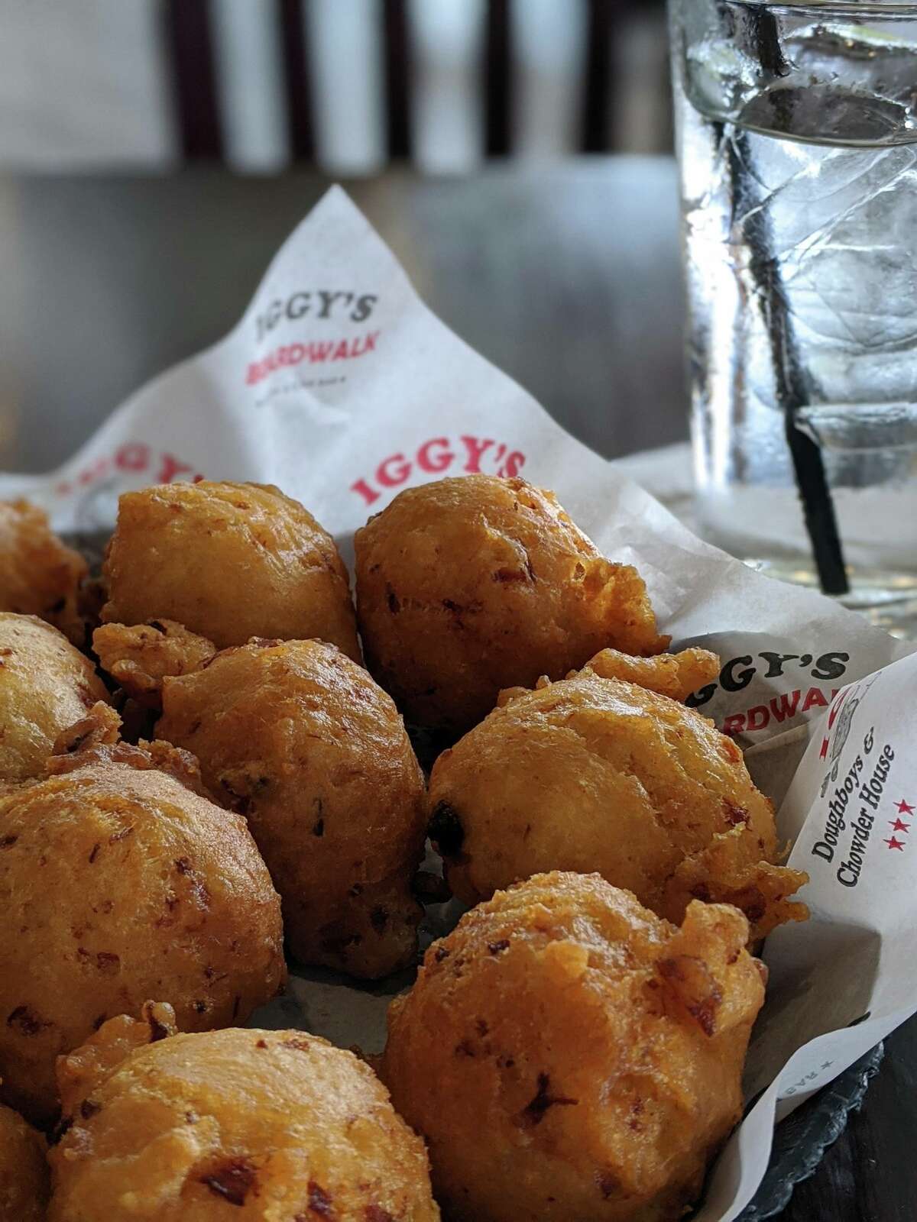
**How much greater is the camera distance to point column 838, row 203 than to point column 157, row 1014? No need to be exact. Answer in a sentence.**
Subtracting the depth of point column 157, row 1014 from that of point column 838, row 203 gives 14 cm.

**If I drew a straight line from point column 488, row 753 to the golden brown fritter at column 609, row 800, how long would it be? No need to be exact. Answer in a sentence.**
Taking depth into account, point column 488, row 753 and the golden brown fritter at column 609, row 800 are 2 cm apart.

**Looking at this photo, what's the depth of the golden brown fritter at column 609, row 800? No need to be exact. Answer in a sentence.**
The depth of the golden brown fritter at column 609, row 800 is 34 cm.

**Camera-to-point column 457, row 828 range? No need to be exact. Answer in a sentence.**
Looking through the camera, point column 457, row 828 is about 35 cm away.

**Work out how far point column 488, row 753 is from the camera's viewpoint. No need to be exact. Answer in a sentence.**
The picture puts point column 488, row 753 at a depth of 35 cm.

